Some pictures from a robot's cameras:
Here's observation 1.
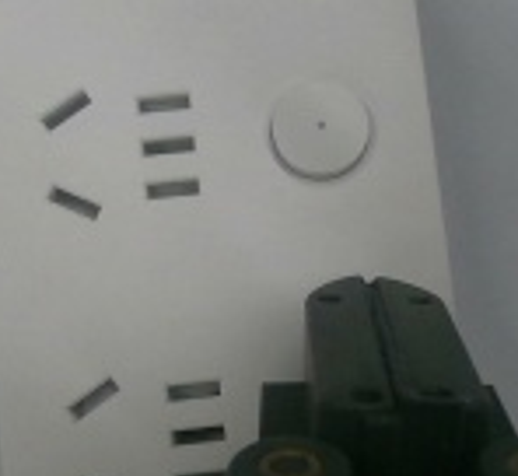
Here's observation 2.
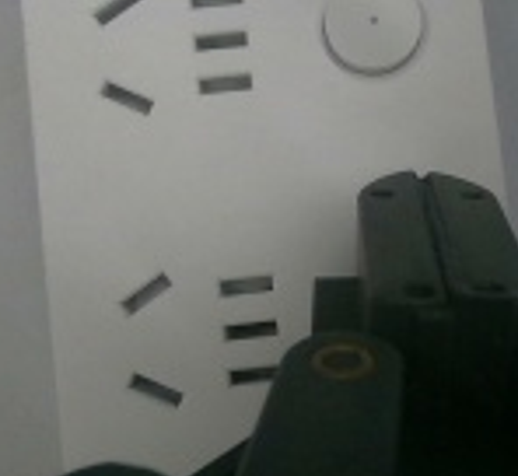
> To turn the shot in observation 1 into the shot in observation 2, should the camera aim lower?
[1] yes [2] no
[1] yes
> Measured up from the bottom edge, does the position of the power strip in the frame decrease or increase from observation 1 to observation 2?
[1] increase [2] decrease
[1] increase
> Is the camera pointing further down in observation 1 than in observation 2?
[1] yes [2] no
[2] no
